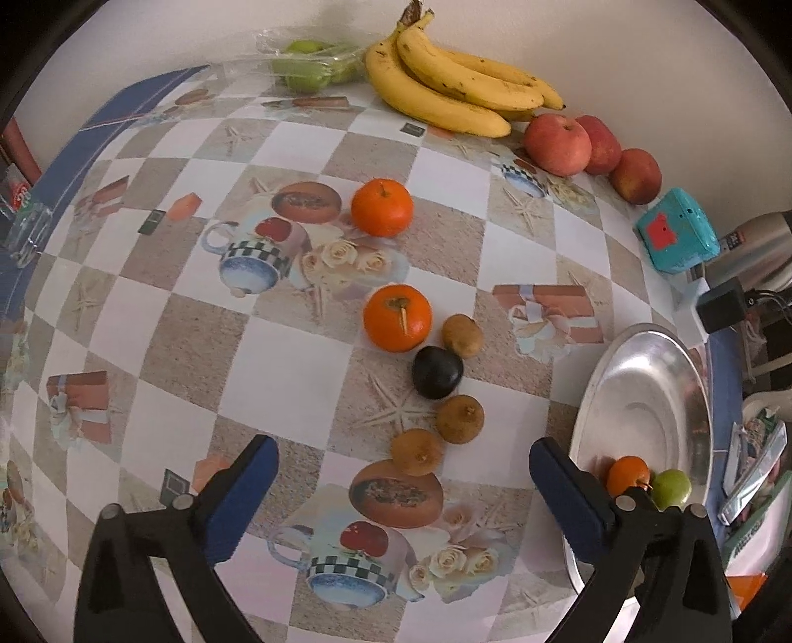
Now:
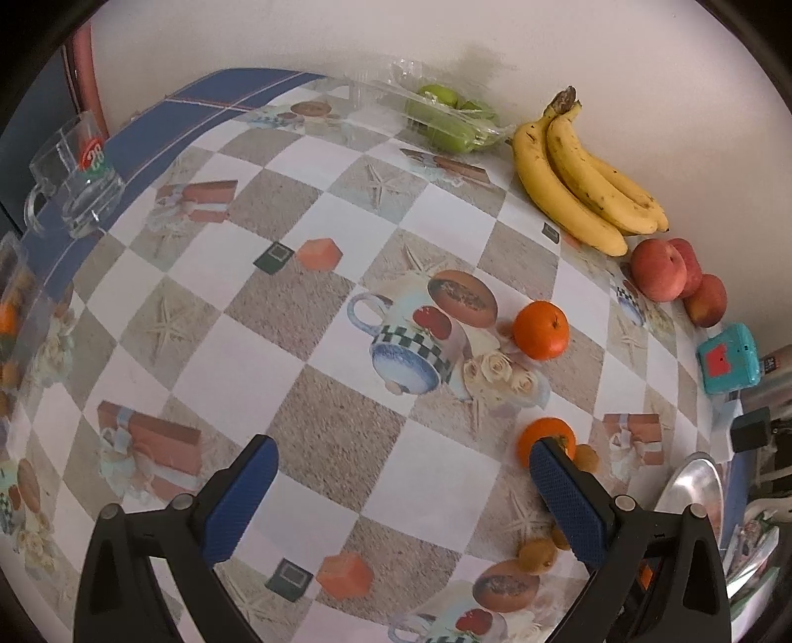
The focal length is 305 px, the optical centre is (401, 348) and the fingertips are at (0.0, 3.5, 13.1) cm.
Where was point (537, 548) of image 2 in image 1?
[404, 439]
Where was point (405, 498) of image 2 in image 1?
[255, 393]
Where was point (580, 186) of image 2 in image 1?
[434, 79]
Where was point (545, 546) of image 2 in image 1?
[414, 436]
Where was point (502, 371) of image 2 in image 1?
[346, 256]
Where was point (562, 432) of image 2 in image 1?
[402, 294]
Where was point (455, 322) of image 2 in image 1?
[295, 224]
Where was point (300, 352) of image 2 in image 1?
[168, 285]
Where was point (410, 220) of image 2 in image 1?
[260, 156]
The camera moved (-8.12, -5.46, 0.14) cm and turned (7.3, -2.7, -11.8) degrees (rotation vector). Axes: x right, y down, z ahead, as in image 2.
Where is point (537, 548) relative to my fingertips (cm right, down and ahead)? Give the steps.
Match in image 1: (404, 439)
Lens distortion: too large to triangulate
Estimated depth ≈ 13.5 cm
Right of the camera ≈ 7.9 cm
Down from the camera ≈ 11.6 cm
From the fingertips = (right, down, depth) − fingertips = (7.9, 11.6, 13.5) − (0.0, 3.5, 13.1) = (7.9, 8.1, 0.4) cm
If I closed now, would that point be between the fingertips? no
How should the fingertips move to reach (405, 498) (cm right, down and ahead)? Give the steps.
Match in image 1: (255, 393)
Lens distortion: too large to triangulate
Estimated depth ≈ 15.2 cm
Right of the camera ≈ 0.2 cm
Down from the camera ≈ 8.2 cm
From the fingertips = (right, down, depth) − fingertips = (0.2, 8.2, 15.2) − (0.0, 3.5, 13.1) = (0.2, 4.7, 2.1) cm
If I closed now, would that point be between the fingertips? no
